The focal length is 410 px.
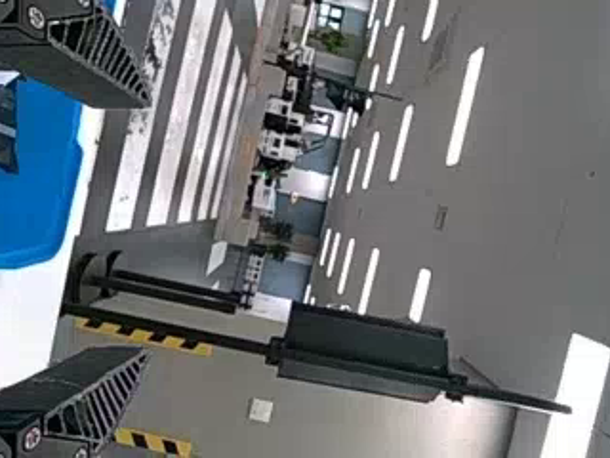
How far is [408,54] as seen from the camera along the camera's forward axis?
23.590 ft

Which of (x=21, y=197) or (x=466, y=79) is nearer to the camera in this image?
(x=21, y=197)

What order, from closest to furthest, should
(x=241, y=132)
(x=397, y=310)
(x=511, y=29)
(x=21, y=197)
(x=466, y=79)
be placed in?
(x=21, y=197) < (x=511, y=29) < (x=466, y=79) < (x=397, y=310) < (x=241, y=132)

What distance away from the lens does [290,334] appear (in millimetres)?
1747

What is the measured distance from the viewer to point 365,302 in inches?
256.38

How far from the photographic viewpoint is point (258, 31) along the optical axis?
20.002 feet

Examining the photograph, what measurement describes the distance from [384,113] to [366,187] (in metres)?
1.487

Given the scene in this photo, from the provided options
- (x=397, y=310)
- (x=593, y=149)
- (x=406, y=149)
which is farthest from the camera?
(x=406, y=149)

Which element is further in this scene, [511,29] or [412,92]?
[412,92]

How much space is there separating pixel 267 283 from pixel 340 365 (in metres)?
9.554

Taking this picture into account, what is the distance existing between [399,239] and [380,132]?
10.774 feet

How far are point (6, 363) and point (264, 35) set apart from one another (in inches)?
260.52

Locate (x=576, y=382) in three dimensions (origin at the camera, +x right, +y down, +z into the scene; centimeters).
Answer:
(139.1, 78.7, 210.7)

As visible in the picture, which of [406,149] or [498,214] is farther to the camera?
[406,149]

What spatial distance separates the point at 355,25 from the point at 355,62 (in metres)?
0.912

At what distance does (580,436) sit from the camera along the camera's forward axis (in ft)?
6.595

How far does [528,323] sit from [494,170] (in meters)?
1.378

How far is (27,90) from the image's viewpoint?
15.22 inches

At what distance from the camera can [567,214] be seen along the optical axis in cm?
244.6

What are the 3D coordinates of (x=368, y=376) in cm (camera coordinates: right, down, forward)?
(26.6, 61.5, 171.8)

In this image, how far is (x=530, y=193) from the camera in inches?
111.80

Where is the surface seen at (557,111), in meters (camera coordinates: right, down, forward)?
(1.682, -0.783, 2.734)

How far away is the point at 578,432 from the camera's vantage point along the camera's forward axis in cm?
202.4
